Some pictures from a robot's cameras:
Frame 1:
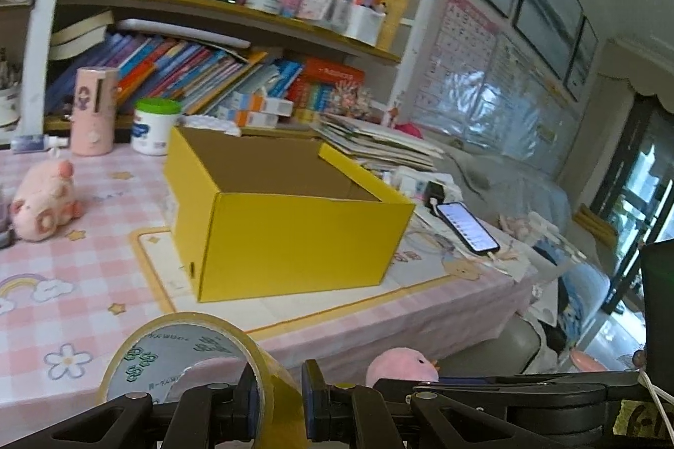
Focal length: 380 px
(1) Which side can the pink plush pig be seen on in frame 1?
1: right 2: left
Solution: 2: left
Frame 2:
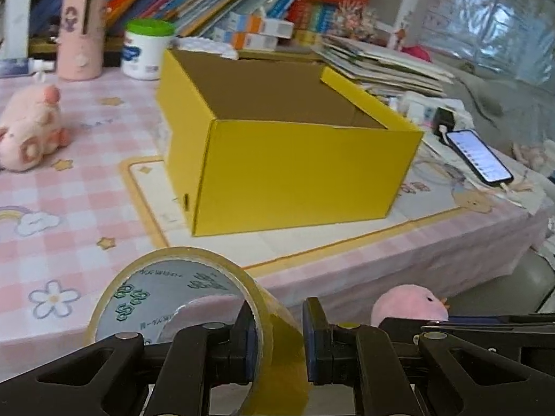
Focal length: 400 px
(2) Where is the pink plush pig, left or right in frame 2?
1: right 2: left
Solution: 2: left
